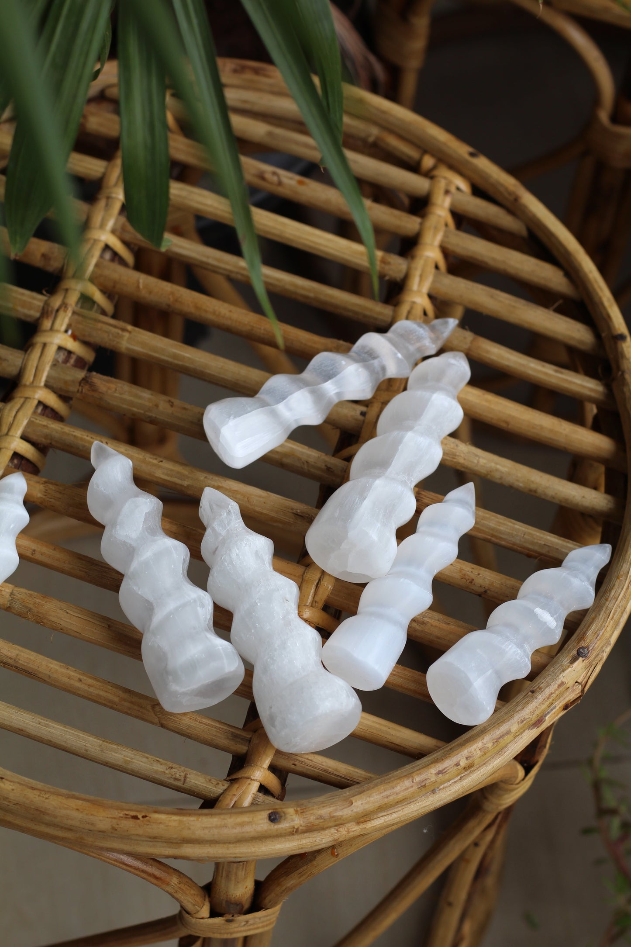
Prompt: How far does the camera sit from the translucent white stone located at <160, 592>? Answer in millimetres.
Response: 502 mm.

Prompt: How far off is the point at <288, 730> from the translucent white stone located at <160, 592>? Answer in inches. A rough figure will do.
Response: 3 in.

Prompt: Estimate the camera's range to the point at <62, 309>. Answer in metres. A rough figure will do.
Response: 0.61 m.

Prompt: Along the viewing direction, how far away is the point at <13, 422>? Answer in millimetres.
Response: 575 mm.

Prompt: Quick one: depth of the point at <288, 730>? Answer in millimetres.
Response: 477 mm.

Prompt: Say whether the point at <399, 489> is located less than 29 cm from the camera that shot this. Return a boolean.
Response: False

